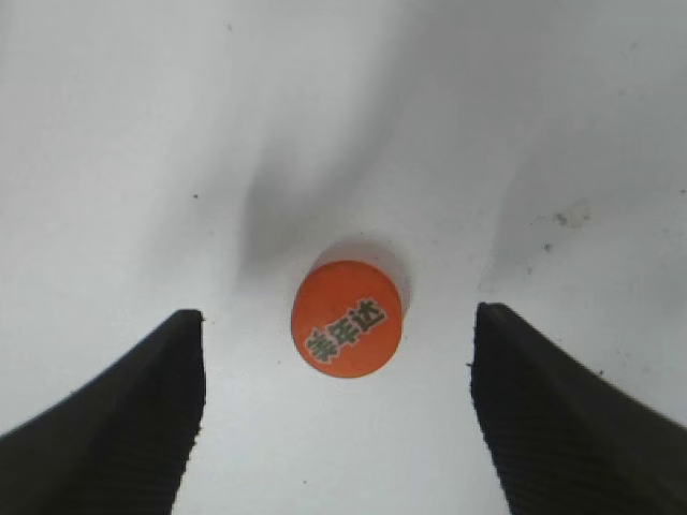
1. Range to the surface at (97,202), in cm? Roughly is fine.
Estimated at 14 centimeters.
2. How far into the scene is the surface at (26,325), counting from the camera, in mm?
Around 152 millimeters.
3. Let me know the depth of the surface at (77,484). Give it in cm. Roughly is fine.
Somewhere near 7 centimeters.
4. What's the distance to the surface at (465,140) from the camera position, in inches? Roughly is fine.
It's roughly 5 inches from the lens.
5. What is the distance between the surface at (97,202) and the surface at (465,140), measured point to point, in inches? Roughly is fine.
roughly 4 inches
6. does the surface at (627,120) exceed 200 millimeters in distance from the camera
no
